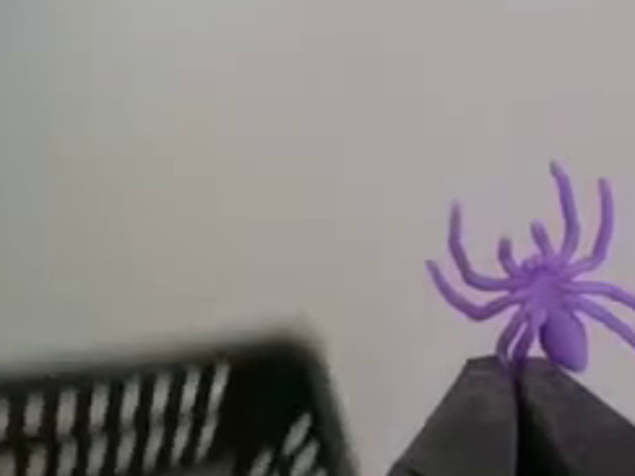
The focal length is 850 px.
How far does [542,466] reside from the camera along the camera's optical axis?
80 millimetres

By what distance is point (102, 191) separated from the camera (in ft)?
0.87

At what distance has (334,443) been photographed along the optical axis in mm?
189

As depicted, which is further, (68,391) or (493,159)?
(493,159)

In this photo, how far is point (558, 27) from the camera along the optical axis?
1.202 ft

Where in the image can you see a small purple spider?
(553, 284)

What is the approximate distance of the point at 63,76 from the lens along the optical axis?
0.925 ft

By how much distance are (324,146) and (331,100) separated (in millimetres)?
22

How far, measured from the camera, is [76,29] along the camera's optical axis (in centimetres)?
29.2

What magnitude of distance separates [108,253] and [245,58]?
0.09 metres

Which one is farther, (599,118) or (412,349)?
(599,118)

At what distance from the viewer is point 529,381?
0.305ft

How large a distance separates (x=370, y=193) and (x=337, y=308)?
0.05 meters

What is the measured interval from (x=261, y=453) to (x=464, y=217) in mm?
123

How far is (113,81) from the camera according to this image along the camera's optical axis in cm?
28.6

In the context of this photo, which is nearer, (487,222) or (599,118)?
(487,222)

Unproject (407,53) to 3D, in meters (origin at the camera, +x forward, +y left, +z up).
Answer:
(0.331, -0.036, 0.072)

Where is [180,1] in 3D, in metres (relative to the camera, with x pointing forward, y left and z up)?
(0.312, 0.047, 0.084)
